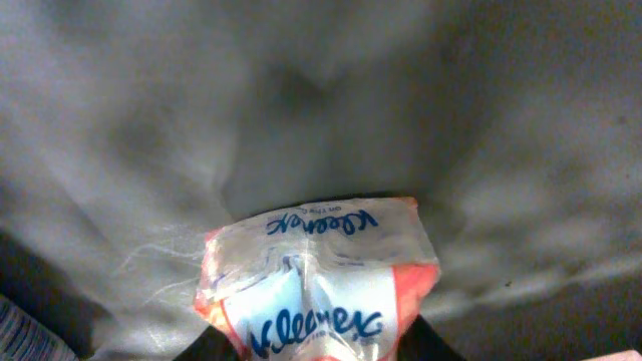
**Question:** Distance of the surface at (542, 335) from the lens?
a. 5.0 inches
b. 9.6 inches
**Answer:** a

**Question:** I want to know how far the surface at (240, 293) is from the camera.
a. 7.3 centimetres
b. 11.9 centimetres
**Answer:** a

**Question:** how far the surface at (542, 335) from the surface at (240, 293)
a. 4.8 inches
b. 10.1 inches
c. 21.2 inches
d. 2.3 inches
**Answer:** a

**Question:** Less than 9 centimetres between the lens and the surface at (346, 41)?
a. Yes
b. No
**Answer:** a

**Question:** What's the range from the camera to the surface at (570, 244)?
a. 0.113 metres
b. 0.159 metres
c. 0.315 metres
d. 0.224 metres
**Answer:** a

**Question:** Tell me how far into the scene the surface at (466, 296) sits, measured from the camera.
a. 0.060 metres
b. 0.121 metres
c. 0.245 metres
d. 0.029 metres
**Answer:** b

